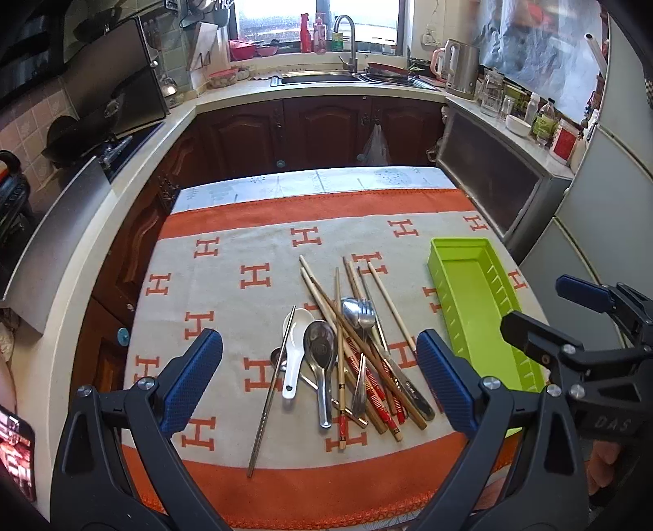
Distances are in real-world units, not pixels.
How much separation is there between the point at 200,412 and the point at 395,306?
0.956 ft

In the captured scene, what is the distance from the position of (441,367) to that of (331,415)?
191 mm

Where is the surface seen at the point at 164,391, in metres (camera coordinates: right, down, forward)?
(-0.053, 0.046, 0.064)

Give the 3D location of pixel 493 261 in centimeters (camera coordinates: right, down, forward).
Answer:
(28.0, 0.8, 33.5)

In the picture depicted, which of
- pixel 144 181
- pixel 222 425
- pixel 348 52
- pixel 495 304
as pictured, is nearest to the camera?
pixel 222 425

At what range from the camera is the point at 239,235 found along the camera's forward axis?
420mm

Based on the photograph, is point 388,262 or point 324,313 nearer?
point 324,313

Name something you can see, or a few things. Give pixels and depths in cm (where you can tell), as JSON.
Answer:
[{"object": "sink", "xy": [318, 78]}, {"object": "metal spoon", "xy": [320, 351], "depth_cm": 28.3}, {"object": "utensils", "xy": [347, 347], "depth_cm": 28.6}, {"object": "counter", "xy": [229, 294], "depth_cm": 34.5}, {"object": "white soup spoon", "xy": [295, 351], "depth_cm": 28.1}, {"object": "steel chopstick", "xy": [271, 392], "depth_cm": 25.4}]

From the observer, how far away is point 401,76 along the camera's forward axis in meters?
0.948

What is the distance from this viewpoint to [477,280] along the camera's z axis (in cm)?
35.2

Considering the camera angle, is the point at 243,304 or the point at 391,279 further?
the point at 391,279

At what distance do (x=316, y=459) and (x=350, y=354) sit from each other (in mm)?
134

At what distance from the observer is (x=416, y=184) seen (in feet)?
1.750

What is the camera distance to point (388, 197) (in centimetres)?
48.8

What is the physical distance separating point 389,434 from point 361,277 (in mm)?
221

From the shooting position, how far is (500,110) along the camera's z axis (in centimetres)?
70.8

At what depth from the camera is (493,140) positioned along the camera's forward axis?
678 mm

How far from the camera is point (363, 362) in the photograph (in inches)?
10.48
